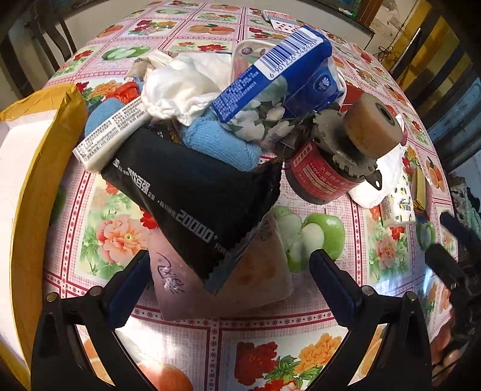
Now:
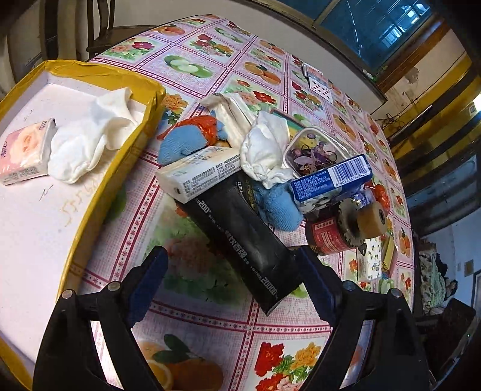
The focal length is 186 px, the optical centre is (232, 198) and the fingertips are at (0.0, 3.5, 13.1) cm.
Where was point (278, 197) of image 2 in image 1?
[199, 129]
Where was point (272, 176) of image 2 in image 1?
[187, 107]
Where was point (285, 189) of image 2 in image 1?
[213, 118]
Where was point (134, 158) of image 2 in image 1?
[68, 153]
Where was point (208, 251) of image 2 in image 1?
[142, 226]
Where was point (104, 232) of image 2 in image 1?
[53, 231]
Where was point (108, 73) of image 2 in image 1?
[40, 97]
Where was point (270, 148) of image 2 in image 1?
[177, 77]
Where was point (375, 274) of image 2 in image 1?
[406, 215]
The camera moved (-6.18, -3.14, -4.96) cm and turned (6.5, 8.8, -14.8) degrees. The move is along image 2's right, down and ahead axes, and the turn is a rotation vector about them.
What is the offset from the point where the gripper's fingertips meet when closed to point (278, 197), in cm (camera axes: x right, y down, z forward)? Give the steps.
In image 1: (199, 129)
Lens distortion: small
With the camera's turn undone = (199, 129) rotated by (-6.5, -8.8, 14.8) degrees = (187, 141)
Disparity in x = 187 − 278 = -91 px
Pixels from centre = 187 − 232 = -45 px
Depth = (focal length × move right − pixels from centre × move ahead) ÷ disparity = (186 × (-6.18) − (-45) × (-4.96)) ÷ (-91) = (-1149.48 − 223.2) ÷ (-91) = -1372.68 ÷ (-91) = 15.1 cm
Right of the camera = (x − centre x) × depth ÷ focal length = (278 − 232) × 15.1 ÷ 186 = 3.7 cm
Down from the camera = (y − centre y) × depth ÷ focal length = (197 − 198) × 15.1 ÷ 186 = -0.1 cm
Offset = (right, down, depth) − fingertips = (3.7, -0.1, 15.1) − (0.0, 3.5, 13.1) = (3.7, -3.6, 2.0) cm
If I closed now, would that point be between the fingertips? no
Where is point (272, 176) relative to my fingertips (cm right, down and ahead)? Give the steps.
In image 1: (187, 107)
Lens distortion: noticeable, but triangulation still works here
With the camera's turn undone = (187, 107) rotated by (-6.5, -8.8, 14.8) degrees = (181, 117)
Disparity in x = 181 − 272 = -91 px
Pixels from centre = 181 − 232 = -51 px
Depth = (focal length × move right − pixels from centre × move ahead) ÷ disparity = (186 × (-6.18) − (-51) × (-4.96)) ÷ (-91) = (-1149.48 − 252.96) ÷ (-91) = -1402.44 ÷ (-91) = 15.4 cm
Right of the camera = (x − centre x) × depth ÷ focal length = (272 − 232) × 15.4 ÷ 186 = 3.3 cm
Down from the camera = (y − centre y) × depth ÷ focal length = (176 − 198) × 15.4 ÷ 186 = -1.8 cm
Offset = (right, down, depth) − fingertips = (3.3, -1.8, 15.4) − (0.0, 3.5, 13.1) = (3.3, -5.3, 2.3) cm
If I closed now, would that point be between the fingertips? no
